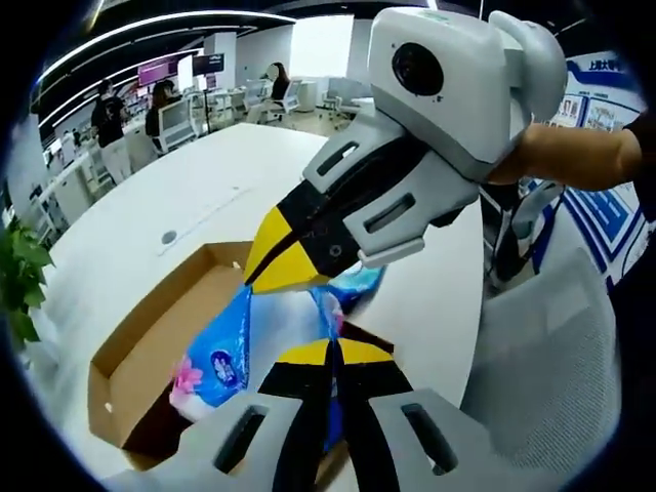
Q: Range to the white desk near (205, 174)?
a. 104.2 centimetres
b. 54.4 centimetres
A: b.
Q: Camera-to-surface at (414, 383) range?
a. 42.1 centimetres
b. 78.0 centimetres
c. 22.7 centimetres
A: c.
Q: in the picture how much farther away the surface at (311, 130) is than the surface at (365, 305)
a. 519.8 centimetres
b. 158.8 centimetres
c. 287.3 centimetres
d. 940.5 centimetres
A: c.
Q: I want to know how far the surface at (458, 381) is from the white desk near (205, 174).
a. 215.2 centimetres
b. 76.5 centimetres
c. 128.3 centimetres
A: b.
